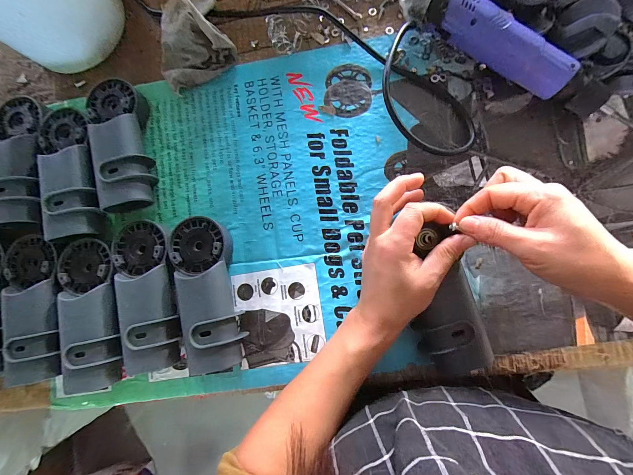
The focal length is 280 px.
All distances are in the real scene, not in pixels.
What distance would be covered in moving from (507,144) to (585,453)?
0.924 feet

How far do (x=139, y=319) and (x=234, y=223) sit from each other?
0.142 m

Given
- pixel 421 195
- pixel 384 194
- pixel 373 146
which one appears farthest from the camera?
pixel 373 146

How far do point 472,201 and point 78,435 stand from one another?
1287 millimetres

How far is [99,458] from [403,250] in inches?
52.68

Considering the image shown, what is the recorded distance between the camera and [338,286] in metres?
0.312

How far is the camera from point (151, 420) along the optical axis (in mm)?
1077

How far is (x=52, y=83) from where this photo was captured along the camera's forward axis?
0.375 m

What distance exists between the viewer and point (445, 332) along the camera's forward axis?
0.265 meters

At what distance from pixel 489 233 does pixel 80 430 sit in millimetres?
1273

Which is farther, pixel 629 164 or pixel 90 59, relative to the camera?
pixel 90 59

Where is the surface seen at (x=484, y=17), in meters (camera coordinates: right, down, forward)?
(0.170, -0.223, 0.281)

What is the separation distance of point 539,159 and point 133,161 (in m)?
0.461

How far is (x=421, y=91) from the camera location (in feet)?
1.069

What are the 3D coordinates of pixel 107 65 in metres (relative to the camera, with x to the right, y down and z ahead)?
(-0.281, -0.231, 0.373)

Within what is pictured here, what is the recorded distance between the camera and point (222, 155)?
0.339m

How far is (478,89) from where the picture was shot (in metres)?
0.321

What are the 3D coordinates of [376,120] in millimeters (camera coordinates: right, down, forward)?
(71, -138, 326)

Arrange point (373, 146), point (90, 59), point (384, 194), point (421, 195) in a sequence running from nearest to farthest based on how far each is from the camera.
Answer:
point (384, 194) < point (421, 195) < point (373, 146) < point (90, 59)

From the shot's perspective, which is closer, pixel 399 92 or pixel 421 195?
pixel 421 195

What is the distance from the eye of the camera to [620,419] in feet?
1.295

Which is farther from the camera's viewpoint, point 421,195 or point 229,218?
point 229,218

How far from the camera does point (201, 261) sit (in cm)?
30.9
